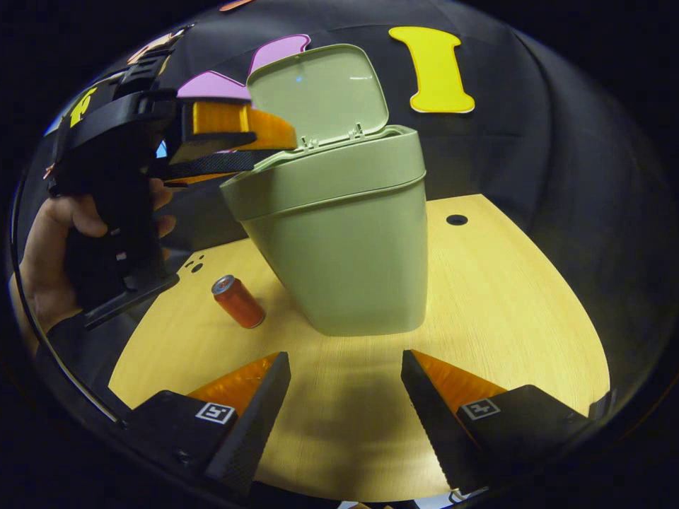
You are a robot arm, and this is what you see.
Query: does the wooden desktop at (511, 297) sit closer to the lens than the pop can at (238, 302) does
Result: Yes.
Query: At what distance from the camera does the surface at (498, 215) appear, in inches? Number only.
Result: 17.5
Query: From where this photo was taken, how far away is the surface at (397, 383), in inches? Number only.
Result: 9.3
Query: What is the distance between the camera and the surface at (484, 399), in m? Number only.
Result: 0.063
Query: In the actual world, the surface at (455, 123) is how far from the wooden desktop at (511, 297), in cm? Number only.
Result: 43.2
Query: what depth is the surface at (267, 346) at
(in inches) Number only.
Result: 13.8
